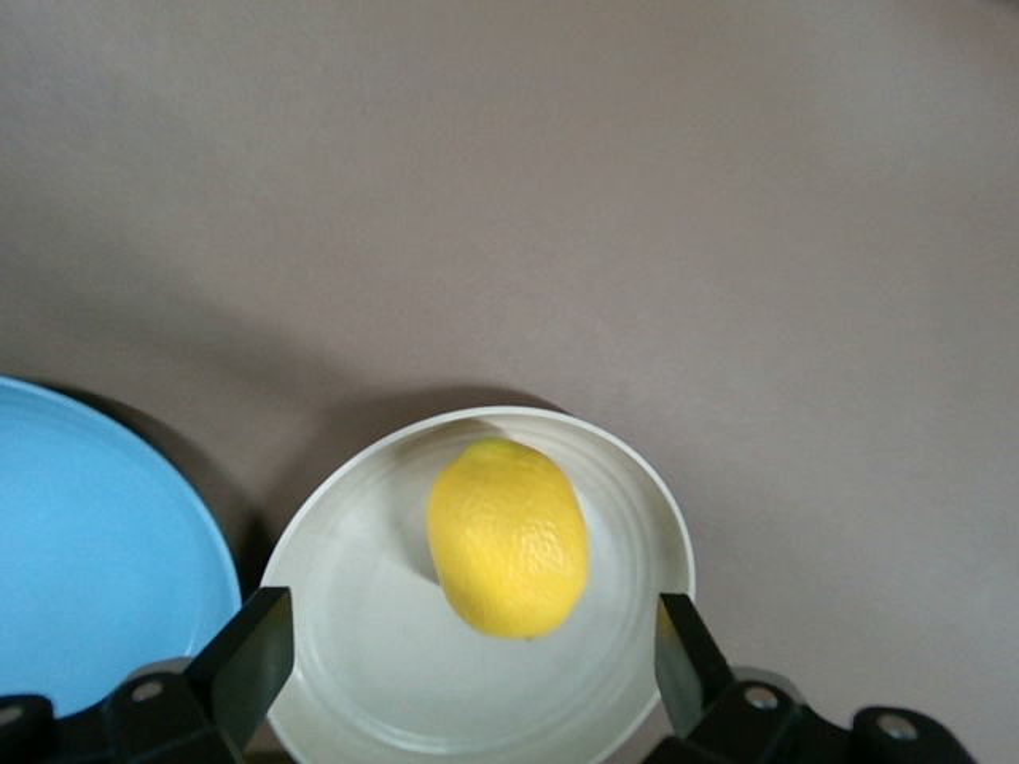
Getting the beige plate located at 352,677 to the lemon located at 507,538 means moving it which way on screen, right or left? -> right
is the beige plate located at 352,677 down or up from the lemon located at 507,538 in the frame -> down
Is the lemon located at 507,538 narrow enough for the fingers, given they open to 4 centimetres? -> No.
